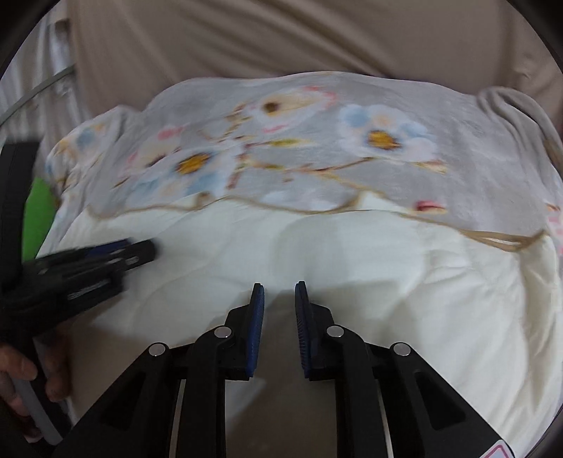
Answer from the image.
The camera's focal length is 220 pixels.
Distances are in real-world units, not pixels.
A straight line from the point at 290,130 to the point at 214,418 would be 15.1 inches long.
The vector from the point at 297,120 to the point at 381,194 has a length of 8.5 inches.
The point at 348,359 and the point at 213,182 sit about 11.4 inches from each other.
